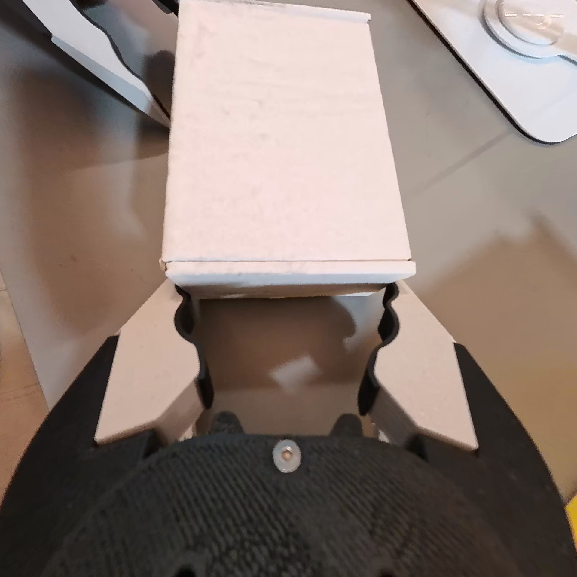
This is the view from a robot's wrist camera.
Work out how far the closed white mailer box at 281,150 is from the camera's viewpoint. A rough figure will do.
110 mm.
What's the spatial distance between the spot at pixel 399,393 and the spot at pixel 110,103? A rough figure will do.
247 mm.
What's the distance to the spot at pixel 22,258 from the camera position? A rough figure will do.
141 mm.
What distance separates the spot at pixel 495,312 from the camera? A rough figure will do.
163 mm.
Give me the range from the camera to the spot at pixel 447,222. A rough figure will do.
176 mm.
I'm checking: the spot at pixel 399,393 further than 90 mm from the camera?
No.
